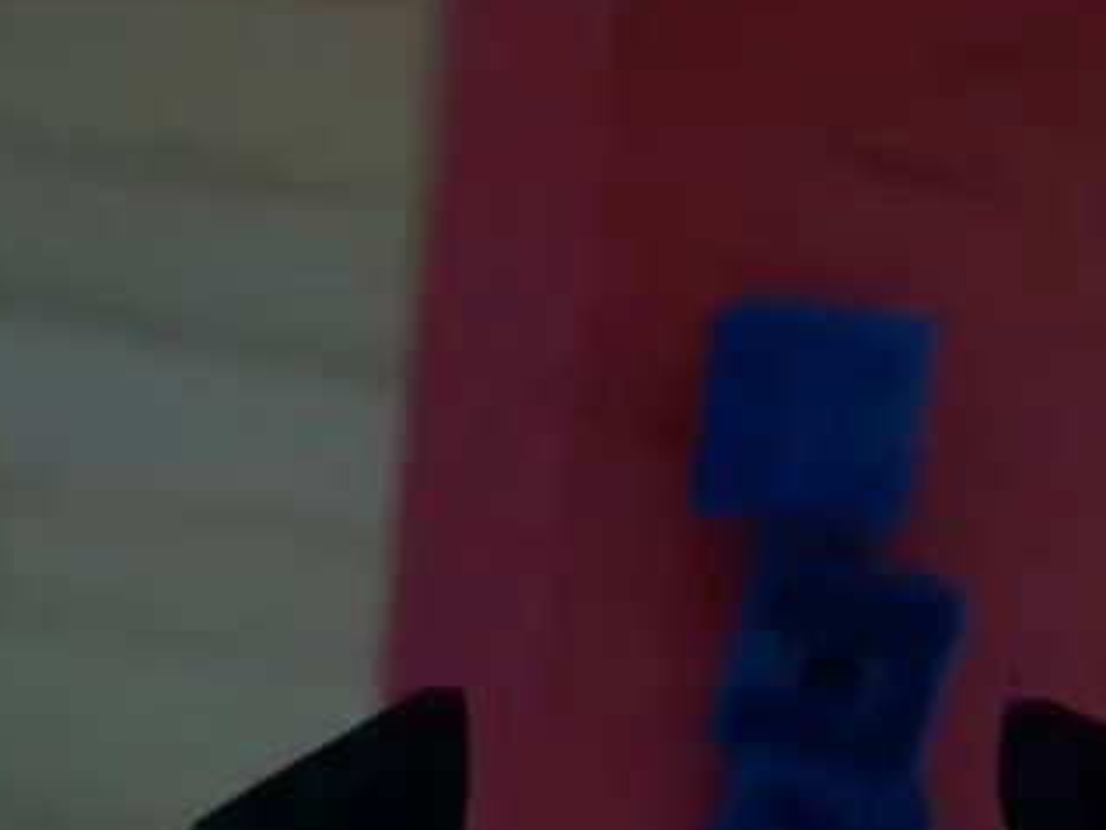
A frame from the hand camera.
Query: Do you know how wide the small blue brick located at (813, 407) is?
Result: approximately 3.1 centimetres
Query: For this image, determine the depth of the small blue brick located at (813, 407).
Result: approximately 16.7 centimetres
